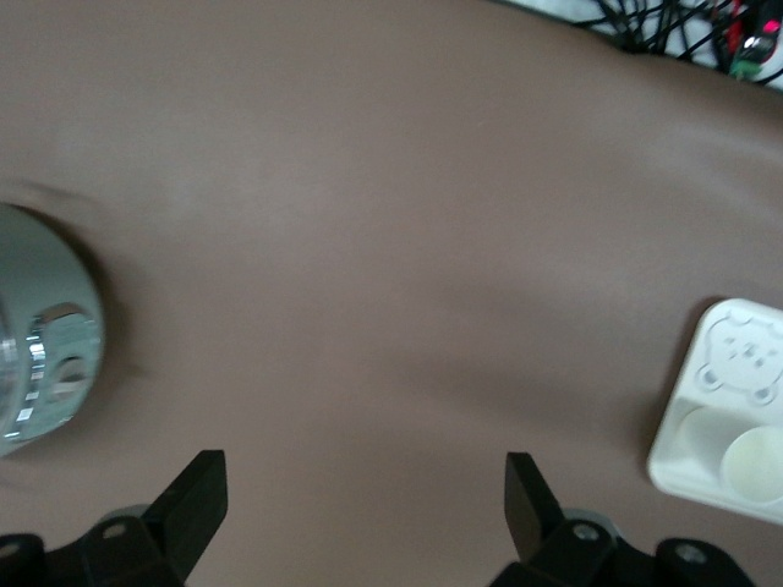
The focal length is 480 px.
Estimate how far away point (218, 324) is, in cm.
49.4
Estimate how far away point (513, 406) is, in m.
0.51
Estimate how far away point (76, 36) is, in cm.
45.7
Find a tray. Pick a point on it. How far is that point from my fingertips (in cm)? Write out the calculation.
Where the fingertips would meet: pixel (365, 478), depth ≈ 16.4 cm
Tray: pixel (723, 404), depth ≈ 51.4 cm
Forward = object depth − fingertip depth = 51.4 − 16.4 = 35.0 cm
Right of the fingertips ≈ 36.9 cm
Down from the fingertips ≈ 5.3 cm
Straight-line distance = √(forward² + right² + down²) = √(35.0² + 36.9² + 5.3²) = 51.1 cm
